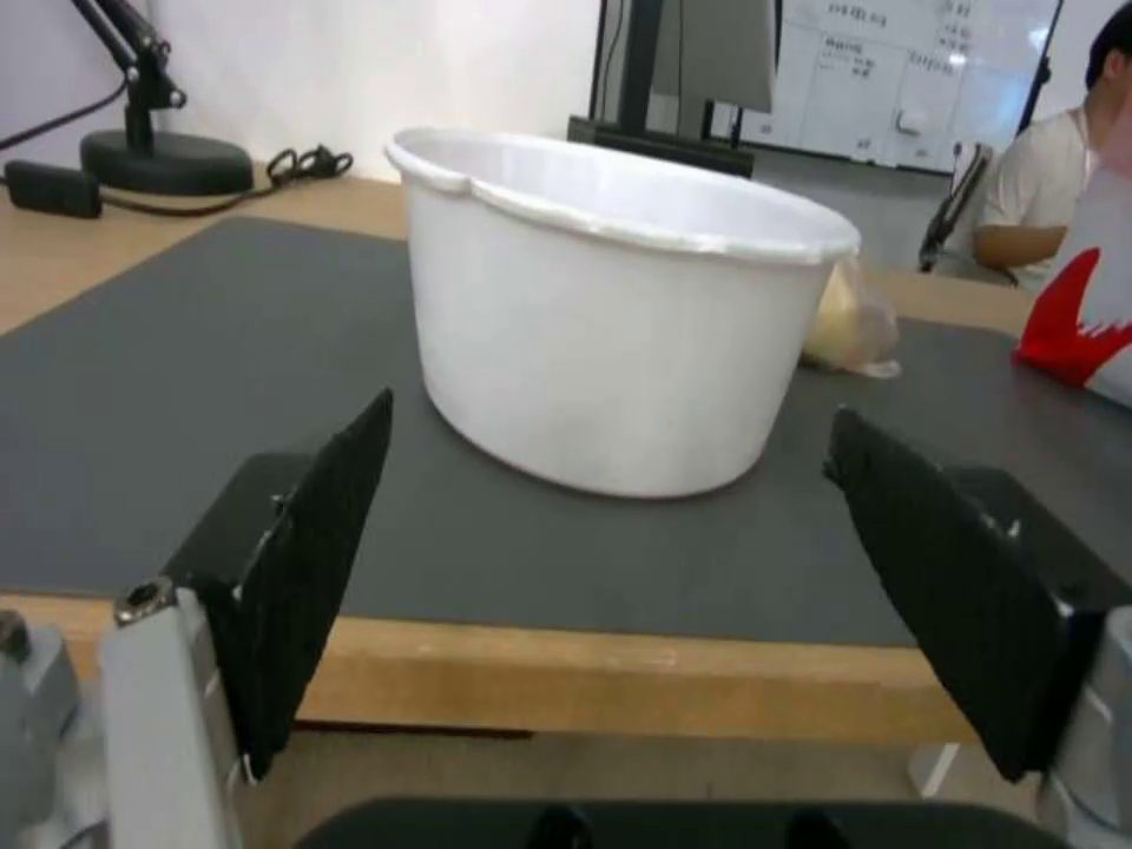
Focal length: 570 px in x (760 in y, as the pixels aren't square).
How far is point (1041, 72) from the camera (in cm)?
277.6
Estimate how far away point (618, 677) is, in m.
0.185
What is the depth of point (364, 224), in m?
0.543
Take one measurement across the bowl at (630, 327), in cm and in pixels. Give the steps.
Physical span ≈ 16.9 cm
Opposite edges: (412, 280), (795, 363)
Span in the image = √((795 - 412)² + (363 - 280)²) = 392 px
